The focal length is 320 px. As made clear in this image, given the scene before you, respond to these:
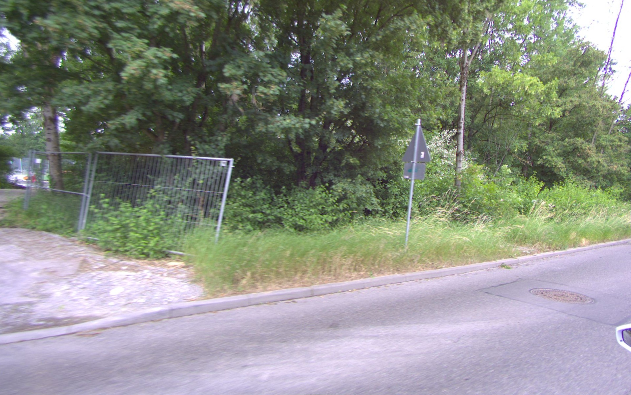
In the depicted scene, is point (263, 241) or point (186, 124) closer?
point (263, 241)

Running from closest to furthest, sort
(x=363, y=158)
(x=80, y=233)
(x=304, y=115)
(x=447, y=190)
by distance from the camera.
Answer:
(x=304, y=115), (x=80, y=233), (x=363, y=158), (x=447, y=190)

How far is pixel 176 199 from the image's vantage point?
23.2 feet

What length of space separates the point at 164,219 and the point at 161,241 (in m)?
1.01

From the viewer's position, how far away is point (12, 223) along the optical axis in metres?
7.84

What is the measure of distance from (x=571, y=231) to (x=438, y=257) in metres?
6.49

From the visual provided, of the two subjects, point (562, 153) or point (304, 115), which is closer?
point (304, 115)

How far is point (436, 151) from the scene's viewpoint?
53.4ft

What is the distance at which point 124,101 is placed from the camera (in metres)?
6.48

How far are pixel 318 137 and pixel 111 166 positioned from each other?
28.5 ft

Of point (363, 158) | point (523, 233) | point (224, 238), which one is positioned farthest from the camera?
point (523, 233)

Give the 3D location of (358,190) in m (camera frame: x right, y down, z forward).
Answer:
(1.04, -0.23, 8.31)

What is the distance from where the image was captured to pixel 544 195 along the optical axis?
1288cm

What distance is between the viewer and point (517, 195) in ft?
44.4

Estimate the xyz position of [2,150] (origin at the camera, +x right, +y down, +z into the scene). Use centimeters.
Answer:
(-2456, -371, 2519)

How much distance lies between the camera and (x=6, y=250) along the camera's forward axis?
5.33 m

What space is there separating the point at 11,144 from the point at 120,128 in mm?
28593

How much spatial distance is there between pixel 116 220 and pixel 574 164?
89.1 feet

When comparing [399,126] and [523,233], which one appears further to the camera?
[523,233]

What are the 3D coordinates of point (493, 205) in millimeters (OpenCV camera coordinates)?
(6578, 195, 12102)

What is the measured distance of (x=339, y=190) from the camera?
8649 mm

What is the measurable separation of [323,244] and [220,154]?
9.73ft

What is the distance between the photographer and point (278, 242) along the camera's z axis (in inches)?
222
